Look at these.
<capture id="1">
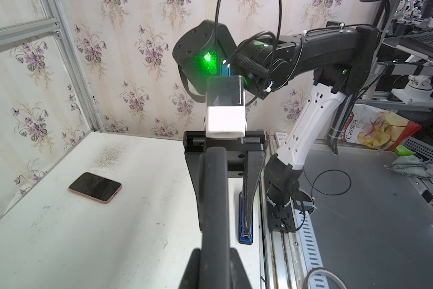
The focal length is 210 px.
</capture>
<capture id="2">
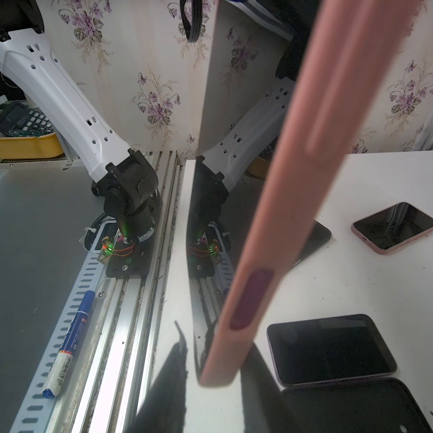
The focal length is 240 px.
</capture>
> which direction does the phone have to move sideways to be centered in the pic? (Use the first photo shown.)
Right
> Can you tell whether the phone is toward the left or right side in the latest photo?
Right
